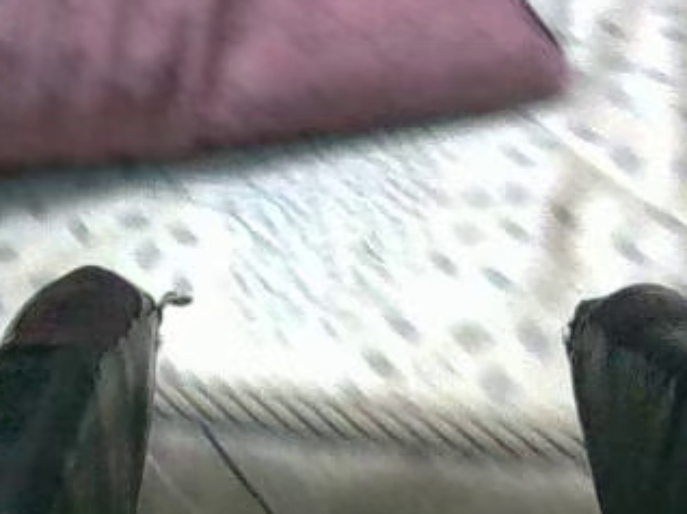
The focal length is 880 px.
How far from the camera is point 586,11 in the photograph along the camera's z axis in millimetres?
318

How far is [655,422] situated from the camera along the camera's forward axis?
80 millimetres

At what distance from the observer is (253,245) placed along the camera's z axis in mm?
255

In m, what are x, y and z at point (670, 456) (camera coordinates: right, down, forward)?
(0.028, 0.017, 0.077)

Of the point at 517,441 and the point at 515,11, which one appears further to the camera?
the point at 515,11

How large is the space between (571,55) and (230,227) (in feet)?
0.436

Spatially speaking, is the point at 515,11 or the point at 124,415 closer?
the point at 124,415

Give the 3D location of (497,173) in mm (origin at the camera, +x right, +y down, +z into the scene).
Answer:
(46, -25, 270)

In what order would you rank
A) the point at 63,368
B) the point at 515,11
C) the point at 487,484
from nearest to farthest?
1. the point at 63,368
2. the point at 487,484
3. the point at 515,11

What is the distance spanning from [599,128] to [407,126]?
60mm

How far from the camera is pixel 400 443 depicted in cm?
22.0

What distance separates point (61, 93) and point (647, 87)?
7.27 inches

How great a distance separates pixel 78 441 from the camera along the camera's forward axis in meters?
0.065

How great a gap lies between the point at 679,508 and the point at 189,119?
0.666ft

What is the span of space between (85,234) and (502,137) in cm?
13.2

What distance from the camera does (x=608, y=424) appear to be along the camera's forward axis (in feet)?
0.309

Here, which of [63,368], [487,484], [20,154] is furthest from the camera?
[20,154]

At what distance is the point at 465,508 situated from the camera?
218 mm

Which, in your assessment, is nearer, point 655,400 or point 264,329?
point 655,400

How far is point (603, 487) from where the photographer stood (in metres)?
0.097

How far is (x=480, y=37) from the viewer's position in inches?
10.81

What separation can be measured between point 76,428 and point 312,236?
19.3 cm

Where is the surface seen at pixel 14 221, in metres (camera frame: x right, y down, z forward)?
(-0.100, -0.011, 0.262)
